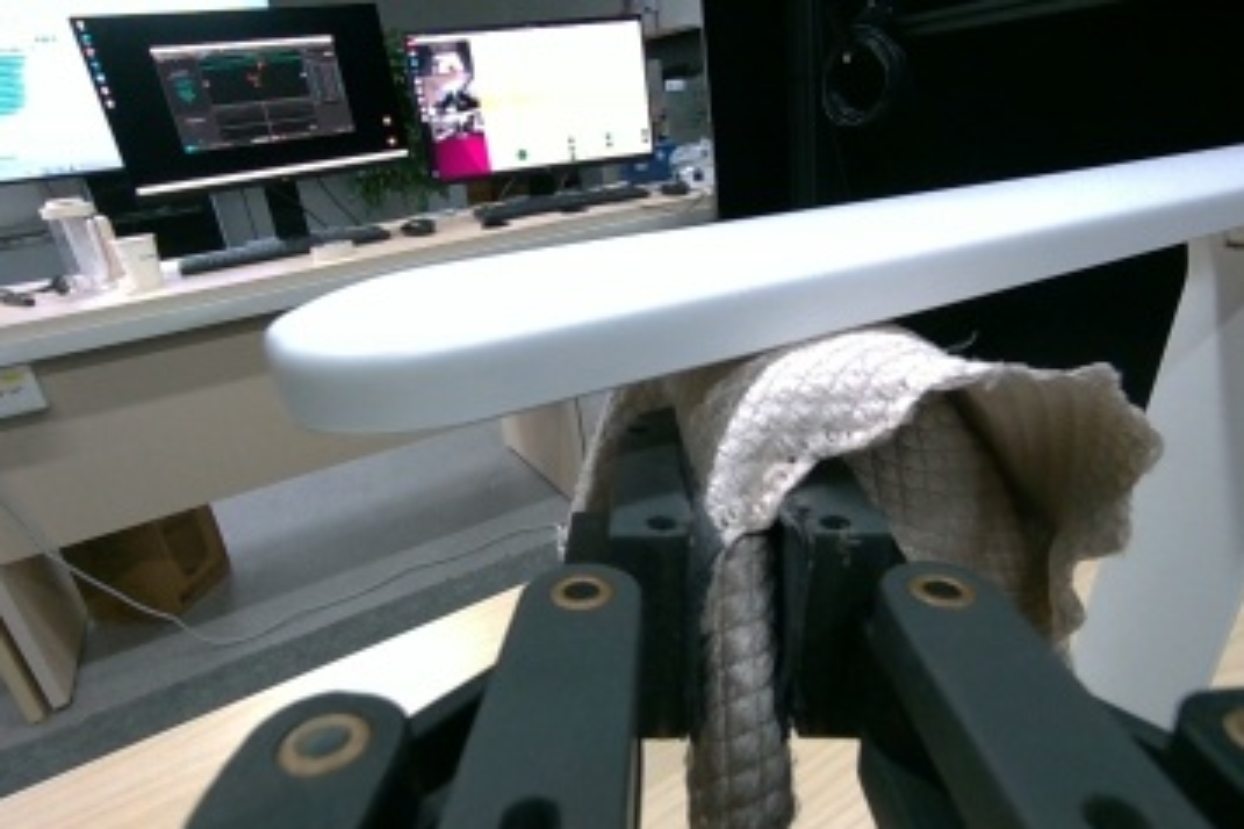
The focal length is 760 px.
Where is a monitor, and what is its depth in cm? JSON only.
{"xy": [527, 92], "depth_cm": 193.2}
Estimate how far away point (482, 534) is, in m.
1.972
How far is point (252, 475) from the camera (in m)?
1.545
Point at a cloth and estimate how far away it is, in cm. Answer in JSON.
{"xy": [994, 451], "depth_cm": 12.0}
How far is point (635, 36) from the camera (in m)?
1.964
